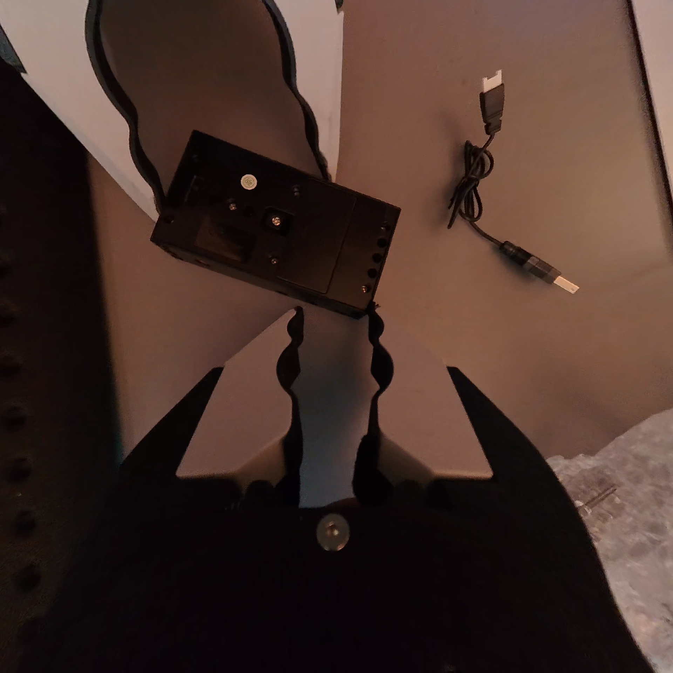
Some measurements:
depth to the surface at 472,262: 17 centimeters.
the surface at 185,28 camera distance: 16 centimeters.
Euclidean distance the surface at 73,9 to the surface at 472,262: 19 centimeters.
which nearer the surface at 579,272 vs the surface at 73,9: The surface at 73,9.
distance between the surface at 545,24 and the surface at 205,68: 22 centimeters.
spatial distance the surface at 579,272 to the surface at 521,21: 17 centimeters.
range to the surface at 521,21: 18 centimeters.
